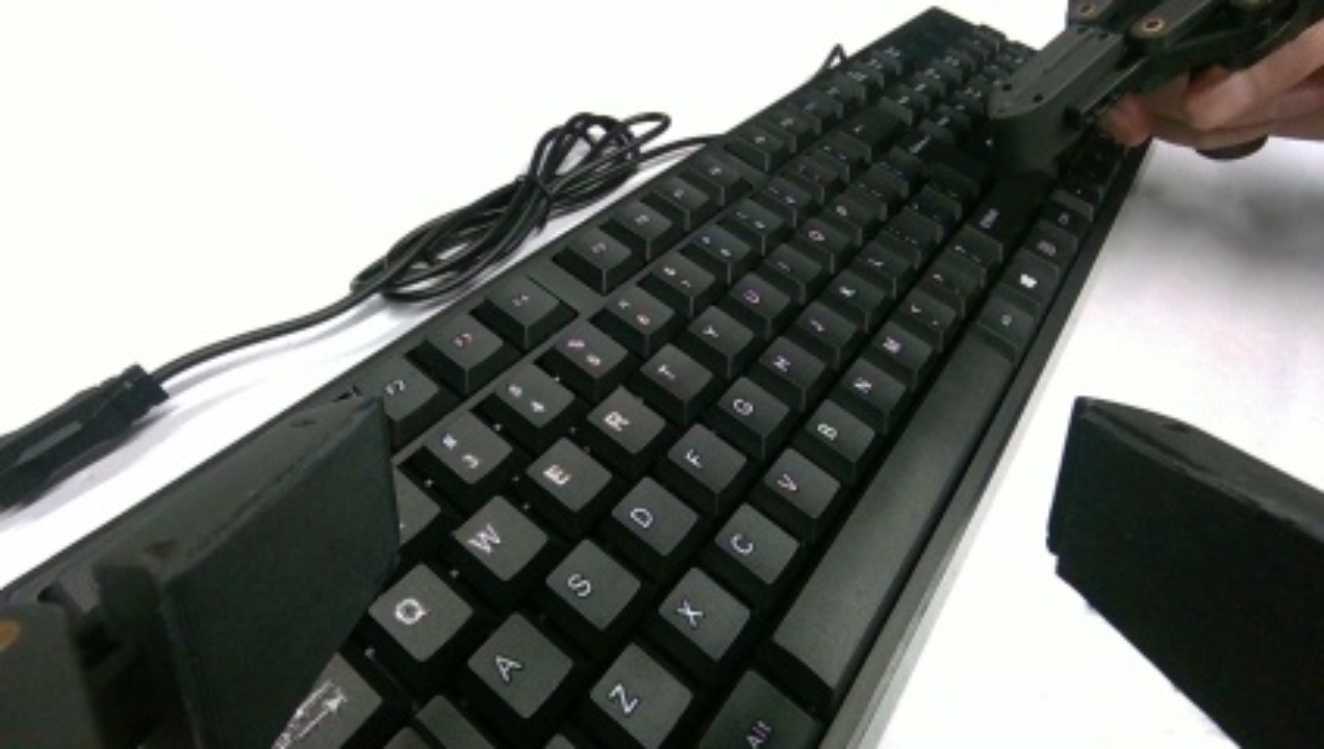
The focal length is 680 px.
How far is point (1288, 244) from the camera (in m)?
0.284
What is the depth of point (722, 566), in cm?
13.5
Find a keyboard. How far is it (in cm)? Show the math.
Position in the image: (704, 410)
Edge pixels: (569, 232), (874, 712)
Size in the image = sqrt((874 - 569)**2 + (712 - 232)**2) = 569 px
Real size ~ 13.5 cm
Depth = focal length * real size / size in the image = 680 * 13.5 / 569 = 16.1 cm
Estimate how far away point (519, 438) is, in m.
0.148
